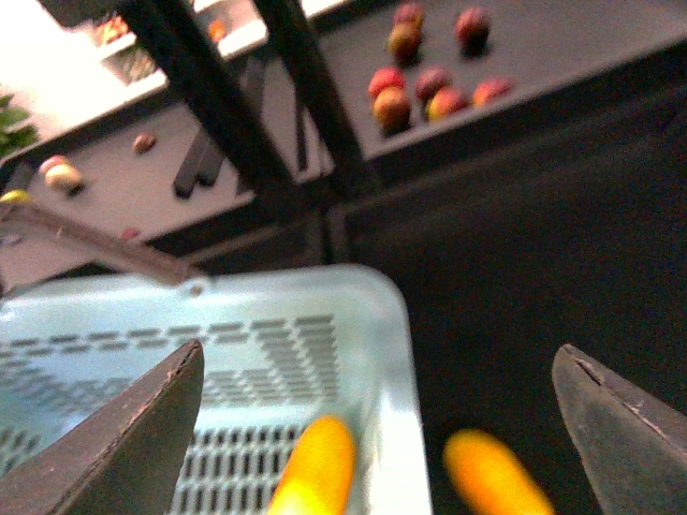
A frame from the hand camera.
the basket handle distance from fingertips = 207 mm
